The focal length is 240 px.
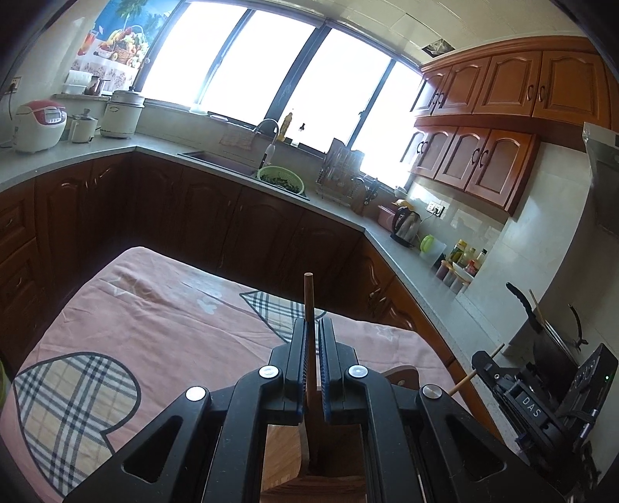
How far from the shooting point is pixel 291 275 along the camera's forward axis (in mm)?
1458

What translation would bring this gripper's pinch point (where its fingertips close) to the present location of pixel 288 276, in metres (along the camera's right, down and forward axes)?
(-0.130, 0.026, 1.326)

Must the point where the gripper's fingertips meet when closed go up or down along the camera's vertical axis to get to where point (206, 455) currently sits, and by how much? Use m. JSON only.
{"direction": "down", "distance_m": 0.022}

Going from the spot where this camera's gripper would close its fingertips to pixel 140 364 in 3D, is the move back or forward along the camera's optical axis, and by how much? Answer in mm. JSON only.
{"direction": "forward", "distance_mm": 104}

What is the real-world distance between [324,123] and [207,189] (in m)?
1.036

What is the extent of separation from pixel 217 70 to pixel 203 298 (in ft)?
6.050

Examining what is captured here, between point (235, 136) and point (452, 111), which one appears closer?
point (452, 111)

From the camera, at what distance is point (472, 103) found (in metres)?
0.923

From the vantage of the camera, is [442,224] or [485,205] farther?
[442,224]

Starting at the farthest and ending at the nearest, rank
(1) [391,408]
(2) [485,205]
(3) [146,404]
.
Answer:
(2) [485,205], (3) [146,404], (1) [391,408]

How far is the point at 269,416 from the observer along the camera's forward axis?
68 millimetres

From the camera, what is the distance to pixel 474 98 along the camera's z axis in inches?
35.64

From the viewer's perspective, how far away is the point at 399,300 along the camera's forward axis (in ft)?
3.012

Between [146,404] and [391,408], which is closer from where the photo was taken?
[391,408]

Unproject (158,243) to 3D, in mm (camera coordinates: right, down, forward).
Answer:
(-925, -136, 1273)

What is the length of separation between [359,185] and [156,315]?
1664 millimetres

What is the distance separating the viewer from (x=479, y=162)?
3.204ft

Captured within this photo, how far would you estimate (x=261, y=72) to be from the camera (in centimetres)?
133.8

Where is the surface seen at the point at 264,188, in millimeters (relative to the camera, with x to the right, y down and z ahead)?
(-237, -406, 1213)

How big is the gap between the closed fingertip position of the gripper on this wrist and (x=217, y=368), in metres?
0.232

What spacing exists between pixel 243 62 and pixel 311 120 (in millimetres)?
737

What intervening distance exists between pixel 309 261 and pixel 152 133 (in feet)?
5.225

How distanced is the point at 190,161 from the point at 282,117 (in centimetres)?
81.4

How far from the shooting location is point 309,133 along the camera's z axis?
1630mm

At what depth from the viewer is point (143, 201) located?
1.144m

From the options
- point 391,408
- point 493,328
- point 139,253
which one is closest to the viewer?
point 391,408

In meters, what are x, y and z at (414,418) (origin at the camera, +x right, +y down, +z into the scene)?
(0.035, 0.051, 0.063)
